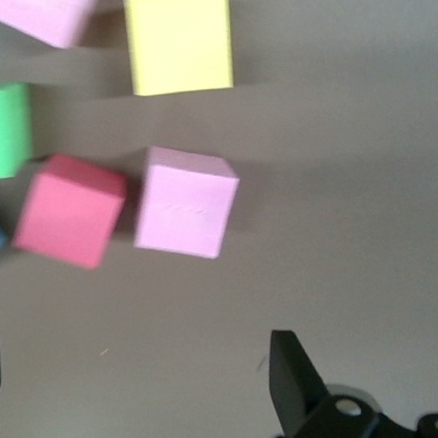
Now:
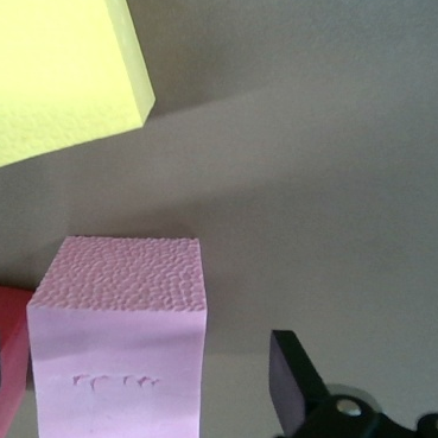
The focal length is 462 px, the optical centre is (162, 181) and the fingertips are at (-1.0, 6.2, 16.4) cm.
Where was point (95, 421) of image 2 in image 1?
[171, 231]
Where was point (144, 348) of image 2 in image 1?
[204, 194]
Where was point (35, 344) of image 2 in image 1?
[151, 185]
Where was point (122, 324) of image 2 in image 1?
[196, 180]
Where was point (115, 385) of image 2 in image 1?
[185, 213]
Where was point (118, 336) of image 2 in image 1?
[192, 186]
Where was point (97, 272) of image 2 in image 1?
[178, 159]
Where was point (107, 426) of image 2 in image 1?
[176, 235]
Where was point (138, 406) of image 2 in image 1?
[193, 226]
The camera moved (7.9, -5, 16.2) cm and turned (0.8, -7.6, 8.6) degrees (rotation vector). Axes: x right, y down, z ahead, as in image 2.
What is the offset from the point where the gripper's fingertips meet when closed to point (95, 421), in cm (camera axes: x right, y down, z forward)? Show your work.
Match in image 1: (171, 231)
Lens distortion: small
Corrected for the turn = (171, 231) rotated by (-0.8, 7.6, -8.6) degrees = (241, 232)
Parallax in y = 232 - 421 = -189 px
Pixels from centre = 232 - 181 = 51 px
Depth = (focal length * move down - pixels from centre * move ahead) / parallax = (462 * (-5) - 51 * 16.2) / (-189) = (-2310 - 826.2) / (-189) = -3136.2 / (-189) = 16.6 cm
Right of the camera = (x - centre x) * depth / focal length = (95 - 162) * 16.6 / 462 = -2.4 cm
Down from the camera = (y - centre y) * depth / focal length = (421 - 181) * 16.6 / 462 = 8.6 cm
From the fingertips = (right, down, depth) - fingertips = (-2.4, 8.6, 16.6) - (-1.0, 6.2, 16.4) = (-1.4, 2.4, 0.2) cm
Would the fingertips close on that exact spot? no
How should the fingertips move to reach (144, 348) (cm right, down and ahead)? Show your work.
Match in image 1: (204, 194)
Lens distortion: small
Corrected for the turn = (204, 194) rotated by (-0.8, 7.6, -8.6) degrees = (269, 190)
Parallax in y = 190 - 348 = -158 px
Pixels from centre = 190 - 181 = 9 px
Depth = (focal length * move down - pixels from centre * move ahead) / parallax = (462 * (-5) - 9 * 16.2) / (-158) = (-2310 - 145.8) / (-158) = -2455.8 / (-158) = 15.5 cm
Right of the camera = (x - centre x) * depth / focal length = (144 - 162) * 15.5 / 462 = -0.6 cm
Down from the camera = (y - centre y) * depth / focal length = (348 - 181) * 15.5 / 462 = 5.6 cm
From the fingertips = (right, down, depth) - fingertips = (-0.6, 5.6, 15.5) - (-1.0, 6.2, 16.4) = (0.4, -0.6, -0.9) cm
Would the fingertips close on that exact spot? yes
